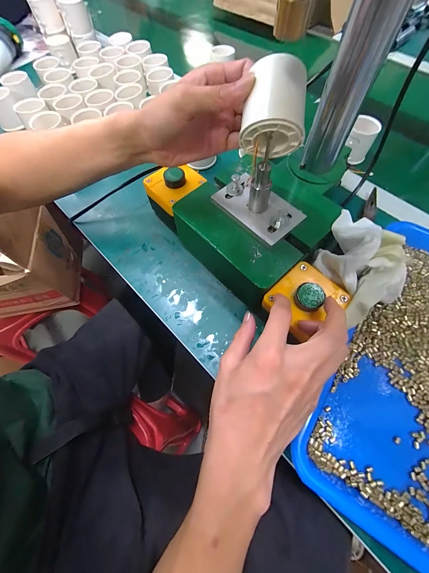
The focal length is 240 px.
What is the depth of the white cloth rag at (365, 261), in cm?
24.6
